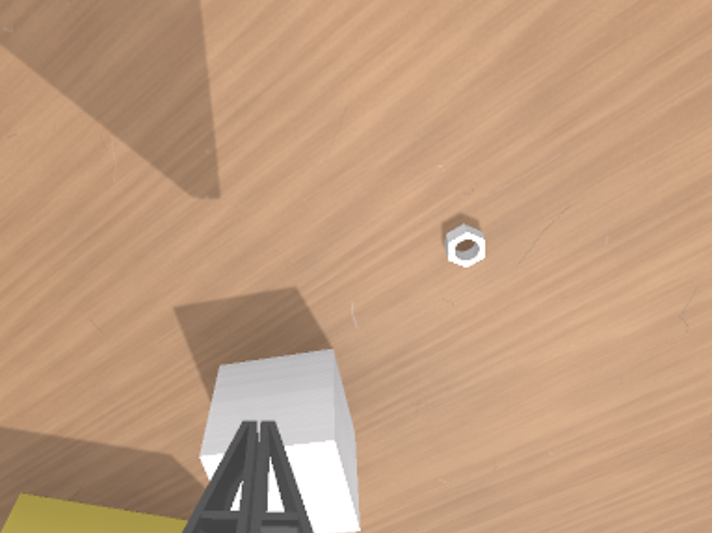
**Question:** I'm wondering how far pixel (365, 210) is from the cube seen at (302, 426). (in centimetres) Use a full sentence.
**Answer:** The direct distance between the cube seen at (302, 426) and pixel (365, 210) works out to 6.1 centimetres.

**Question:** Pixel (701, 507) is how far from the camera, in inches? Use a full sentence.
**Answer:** In this image, the depth of pixel (701, 507) is roughly 9.4 inches.

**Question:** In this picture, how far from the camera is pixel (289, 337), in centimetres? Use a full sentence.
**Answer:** In this image, the depth of pixel (289, 337) is roughly 19.4 centimetres.

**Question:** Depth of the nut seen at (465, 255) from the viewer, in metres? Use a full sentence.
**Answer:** Relative to the camera, the nut seen at (465, 255) sits at a depth of 0.178 metres.

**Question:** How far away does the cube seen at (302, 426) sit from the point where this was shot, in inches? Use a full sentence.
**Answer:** Seen from the camera, the cube seen at (302, 426) lies at a depth of 6.7 inches.

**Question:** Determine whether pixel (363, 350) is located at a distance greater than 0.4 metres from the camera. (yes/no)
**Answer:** no

